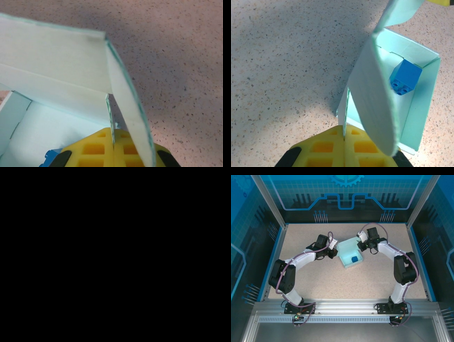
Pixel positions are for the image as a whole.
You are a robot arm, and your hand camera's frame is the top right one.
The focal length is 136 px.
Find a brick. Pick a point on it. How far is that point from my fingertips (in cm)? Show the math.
Where the fingertips would meet: pixel (344, 133), depth ≈ 9.3 cm
Brick: pixel (405, 77), depth ≈ 19.5 cm
Forward = object depth - fingertip depth = 19.5 - 9.3 = 10.2 cm
Right of the fingertips ≈ 9.0 cm
Down from the fingertips ≈ -4.3 cm
Straight-line distance = sqrt(forward^2 + right^2 + down^2) = sqrt(10.2^2 + 9.0^2 + (-4.3)^2) = 14.3 cm
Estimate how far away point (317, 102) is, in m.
0.200
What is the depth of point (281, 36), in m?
0.217
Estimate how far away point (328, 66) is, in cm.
21.9
